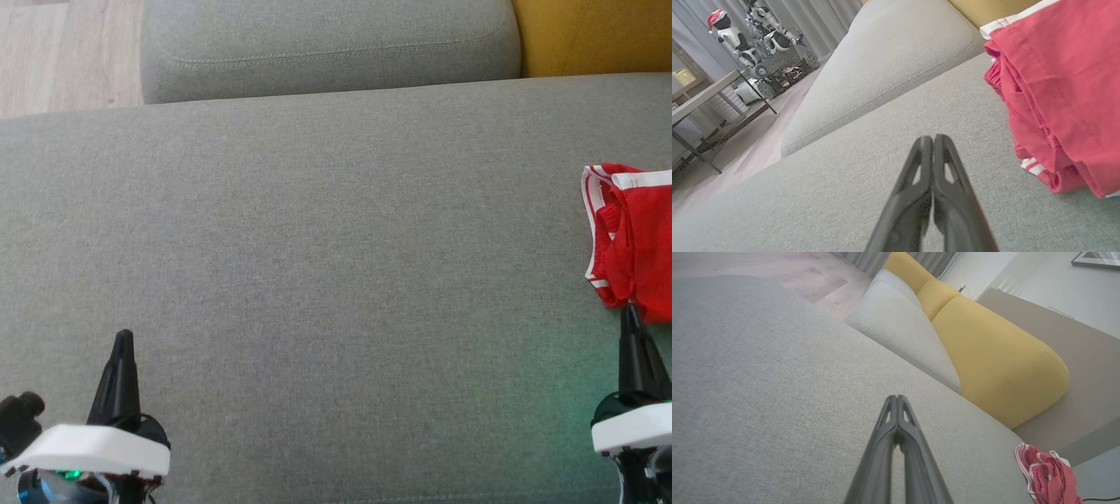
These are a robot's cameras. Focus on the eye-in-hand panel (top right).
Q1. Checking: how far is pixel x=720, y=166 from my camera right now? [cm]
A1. 228.2 cm

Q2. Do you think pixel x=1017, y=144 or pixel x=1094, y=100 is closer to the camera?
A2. Pixel x=1094, y=100

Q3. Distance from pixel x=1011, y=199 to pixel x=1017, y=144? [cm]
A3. 3.9 cm

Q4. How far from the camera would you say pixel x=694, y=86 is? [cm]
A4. 293.9 cm

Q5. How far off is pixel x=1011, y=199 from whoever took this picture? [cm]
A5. 20.3 cm

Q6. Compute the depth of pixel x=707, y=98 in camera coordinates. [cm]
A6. 214.9 cm

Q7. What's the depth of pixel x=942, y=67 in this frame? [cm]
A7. 62.4 cm

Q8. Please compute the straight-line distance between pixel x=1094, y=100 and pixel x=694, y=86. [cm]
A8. 340.5 cm

